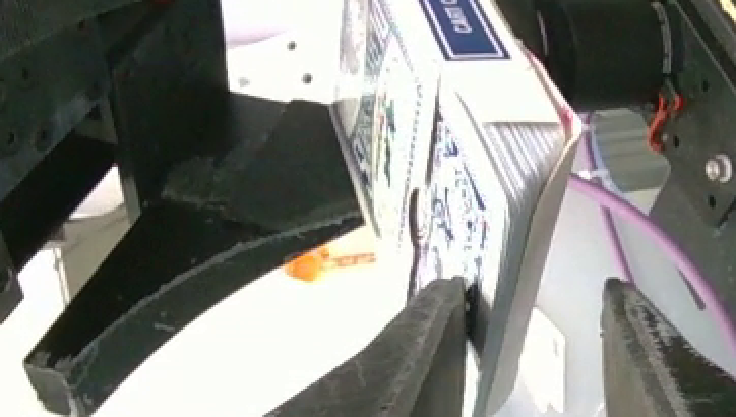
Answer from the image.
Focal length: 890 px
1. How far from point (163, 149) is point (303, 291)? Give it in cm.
66.4 cm
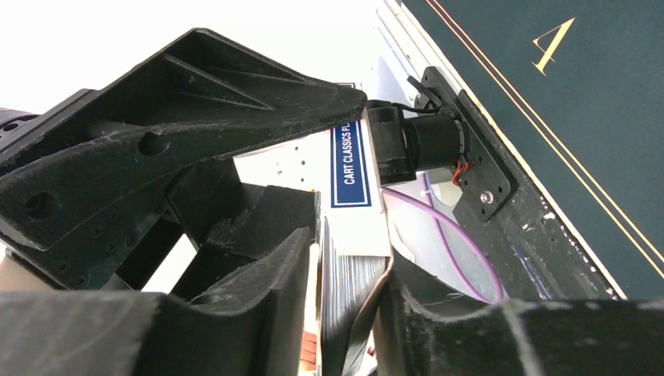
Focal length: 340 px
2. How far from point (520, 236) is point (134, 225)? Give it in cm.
32.5 cm
